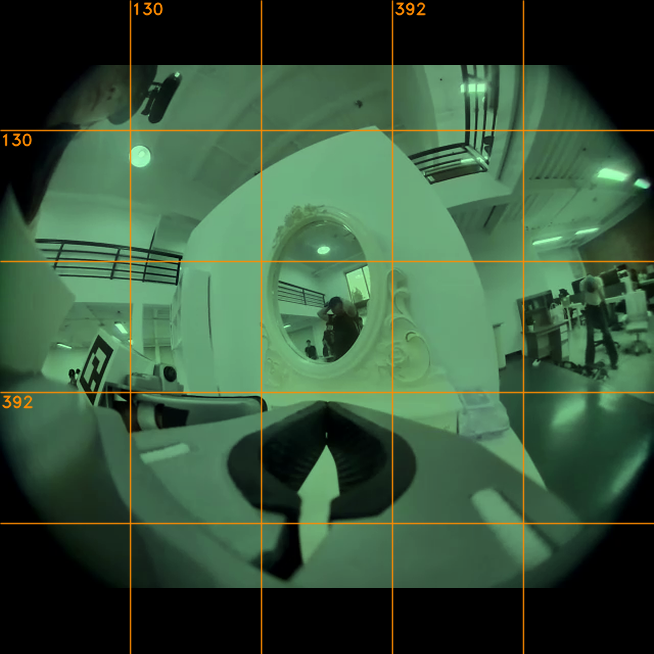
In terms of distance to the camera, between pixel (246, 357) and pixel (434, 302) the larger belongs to pixel (246, 357).
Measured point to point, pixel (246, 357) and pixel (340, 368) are 25 in apart.
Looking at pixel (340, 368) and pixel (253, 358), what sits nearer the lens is pixel (340, 368).
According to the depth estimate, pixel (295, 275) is 26 in from the camera.
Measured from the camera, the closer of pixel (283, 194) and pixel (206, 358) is pixel (283, 194).
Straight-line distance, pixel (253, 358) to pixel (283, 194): 38 in.
